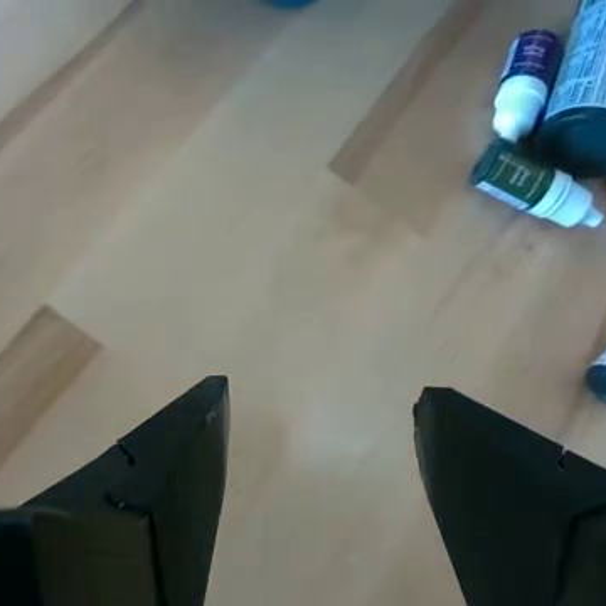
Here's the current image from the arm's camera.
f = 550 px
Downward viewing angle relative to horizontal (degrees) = 71
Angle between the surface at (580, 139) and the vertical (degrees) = 13
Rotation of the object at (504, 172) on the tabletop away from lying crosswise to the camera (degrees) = 31
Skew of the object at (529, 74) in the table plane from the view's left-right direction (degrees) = 68
